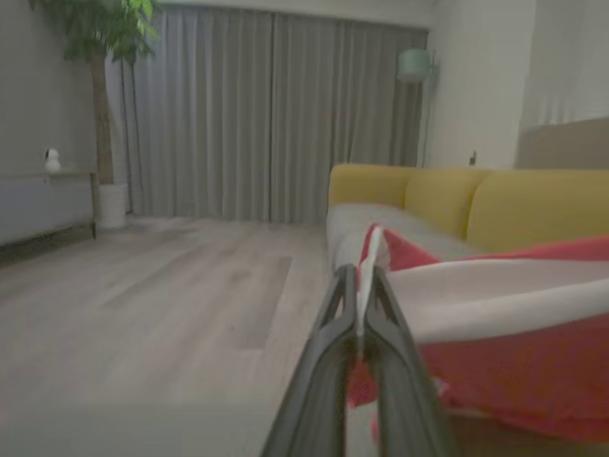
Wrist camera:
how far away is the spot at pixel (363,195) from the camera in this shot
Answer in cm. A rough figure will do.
It's 275 cm away.
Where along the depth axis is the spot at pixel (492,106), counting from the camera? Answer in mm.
It's roughly 1946 mm from the lens.
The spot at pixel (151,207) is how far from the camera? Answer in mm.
The camera is 3771 mm from the spot at pixel (151,207).
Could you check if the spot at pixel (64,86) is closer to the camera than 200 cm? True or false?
false
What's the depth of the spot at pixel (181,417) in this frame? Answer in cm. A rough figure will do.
36 cm.
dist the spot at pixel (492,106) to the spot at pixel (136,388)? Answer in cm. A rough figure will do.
Estimated: 223 cm.
